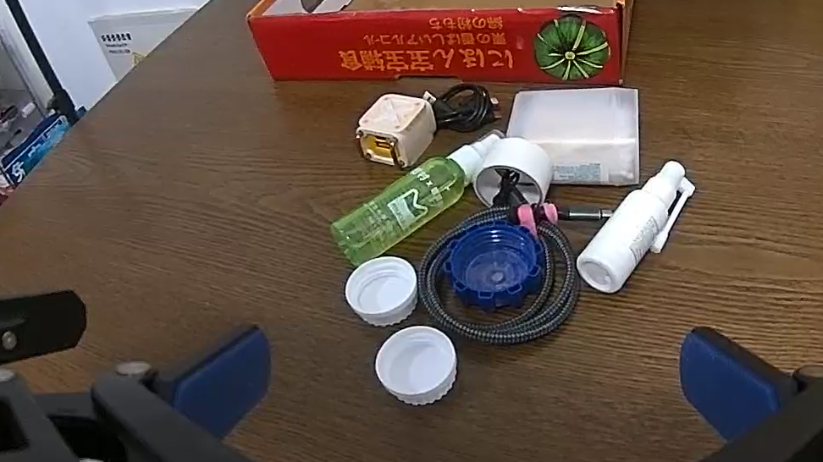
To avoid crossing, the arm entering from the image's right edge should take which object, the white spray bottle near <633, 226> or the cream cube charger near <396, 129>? the white spray bottle
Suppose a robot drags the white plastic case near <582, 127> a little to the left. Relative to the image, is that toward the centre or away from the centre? toward the centre
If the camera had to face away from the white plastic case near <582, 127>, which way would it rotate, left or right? left
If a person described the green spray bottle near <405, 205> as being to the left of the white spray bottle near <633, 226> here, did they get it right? yes
